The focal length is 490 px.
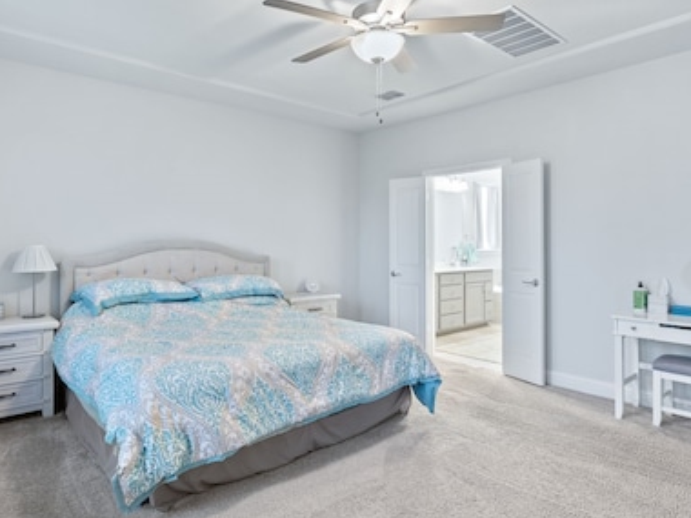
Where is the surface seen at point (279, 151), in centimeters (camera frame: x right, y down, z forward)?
(-76, -120, 541)

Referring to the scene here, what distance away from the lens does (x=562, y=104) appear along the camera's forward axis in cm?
440

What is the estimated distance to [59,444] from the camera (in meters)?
3.03

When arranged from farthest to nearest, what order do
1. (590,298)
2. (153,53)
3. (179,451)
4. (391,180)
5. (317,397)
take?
1. (391,180)
2. (590,298)
3. (153,53)
4. (317,397)
5. (179,451)

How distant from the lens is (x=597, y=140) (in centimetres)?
423

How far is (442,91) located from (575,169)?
4.44ft

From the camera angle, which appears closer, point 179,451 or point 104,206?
point 179,451

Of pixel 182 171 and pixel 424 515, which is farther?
pixel 182 171

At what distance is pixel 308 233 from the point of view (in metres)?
5.73

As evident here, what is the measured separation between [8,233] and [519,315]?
14.5 feet

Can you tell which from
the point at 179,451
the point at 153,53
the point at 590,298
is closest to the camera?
the point at 179,451

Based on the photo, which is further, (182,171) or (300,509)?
(182,171)

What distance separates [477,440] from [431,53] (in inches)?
108

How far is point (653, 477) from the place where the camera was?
282 centimetres

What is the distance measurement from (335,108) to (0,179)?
3.09 metres

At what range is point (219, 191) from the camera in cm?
493

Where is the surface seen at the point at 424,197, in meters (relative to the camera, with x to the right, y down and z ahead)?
(0.86, -0.69, 5.48)

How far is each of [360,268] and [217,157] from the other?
91.1 inches

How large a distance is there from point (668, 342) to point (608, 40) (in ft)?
7.14

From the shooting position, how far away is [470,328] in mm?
7437

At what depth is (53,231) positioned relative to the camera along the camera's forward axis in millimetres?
3902

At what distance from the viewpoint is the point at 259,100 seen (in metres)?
4.78

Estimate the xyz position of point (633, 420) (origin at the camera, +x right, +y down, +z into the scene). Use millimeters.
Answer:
(2041, 1148, 3686)
